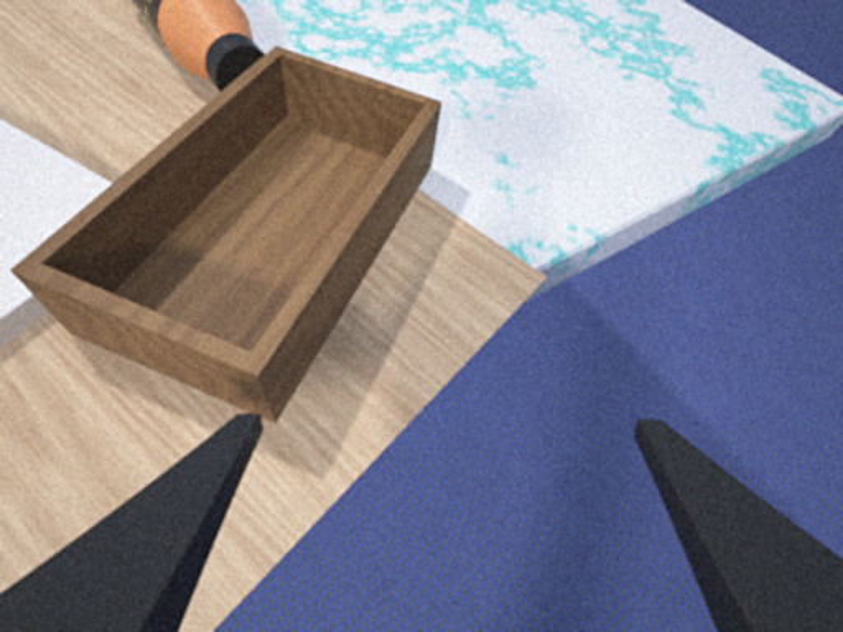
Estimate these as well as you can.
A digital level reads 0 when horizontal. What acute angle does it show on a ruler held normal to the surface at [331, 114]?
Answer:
About 0 degrees.
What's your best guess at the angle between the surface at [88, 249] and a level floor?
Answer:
About 90 degrees.
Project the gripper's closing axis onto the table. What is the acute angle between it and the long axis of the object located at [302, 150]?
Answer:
About 70 degrees.
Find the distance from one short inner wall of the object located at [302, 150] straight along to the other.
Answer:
About 14.5 centimetres.
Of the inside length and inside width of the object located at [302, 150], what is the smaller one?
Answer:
About 7.6 centimetres.
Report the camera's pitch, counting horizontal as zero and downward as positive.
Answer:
About 56 degrees.
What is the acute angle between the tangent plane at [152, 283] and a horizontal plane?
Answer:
About 0 degrees.
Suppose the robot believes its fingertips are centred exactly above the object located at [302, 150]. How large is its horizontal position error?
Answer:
About 12.7 centimetres.
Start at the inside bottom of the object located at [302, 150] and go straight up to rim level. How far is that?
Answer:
About 3.2 centimetres.
